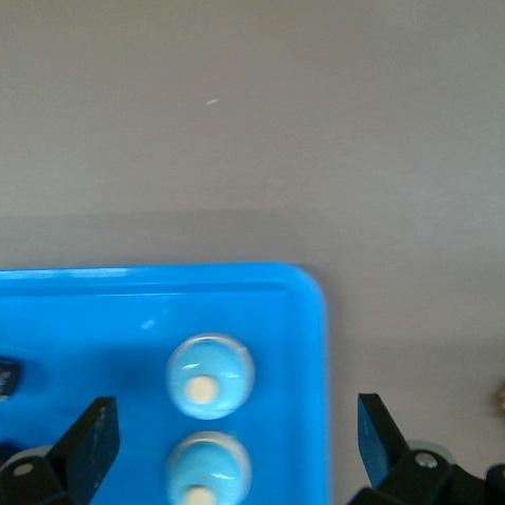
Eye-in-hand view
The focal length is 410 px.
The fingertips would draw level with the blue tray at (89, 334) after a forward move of seventeen centimetres.
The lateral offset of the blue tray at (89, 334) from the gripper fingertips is thirteen centimetres to the left.
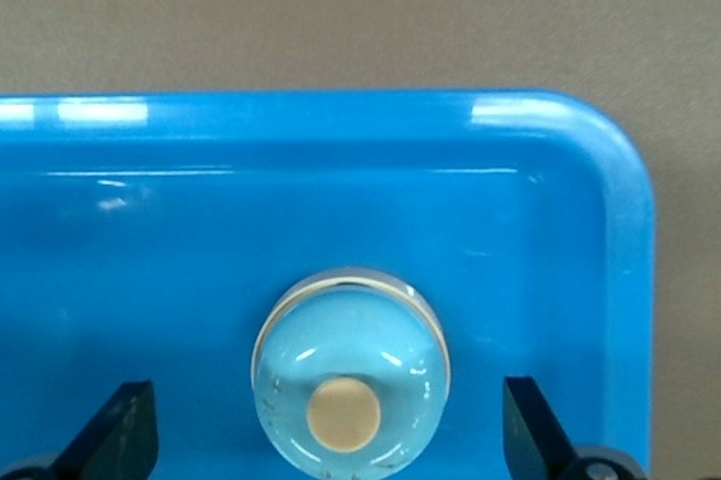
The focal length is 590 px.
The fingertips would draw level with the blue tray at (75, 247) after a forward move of four centimetres.
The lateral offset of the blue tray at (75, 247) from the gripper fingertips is nine centimetres to the left.
